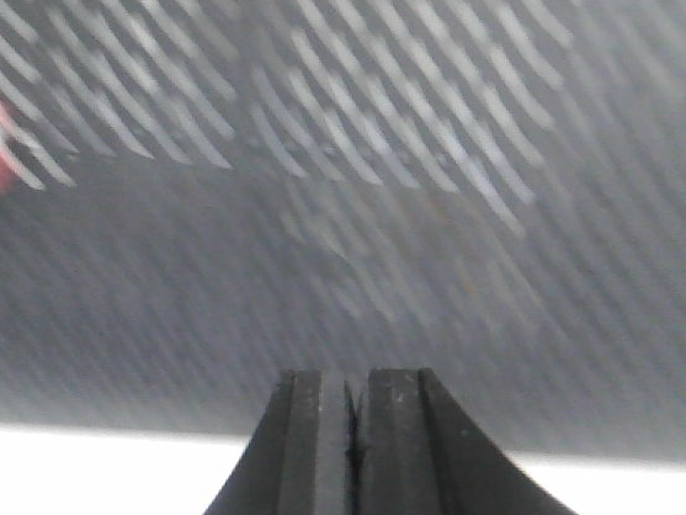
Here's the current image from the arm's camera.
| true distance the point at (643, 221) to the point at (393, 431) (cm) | 22.0 |
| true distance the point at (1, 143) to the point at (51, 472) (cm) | 15.9 |
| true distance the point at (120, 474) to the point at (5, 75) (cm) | 19.1 |
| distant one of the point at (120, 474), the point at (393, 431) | point at (120, 474) |
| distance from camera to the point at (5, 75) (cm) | 25.2 |
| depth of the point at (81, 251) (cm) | 28.0 |
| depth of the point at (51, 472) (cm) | 30.4 |
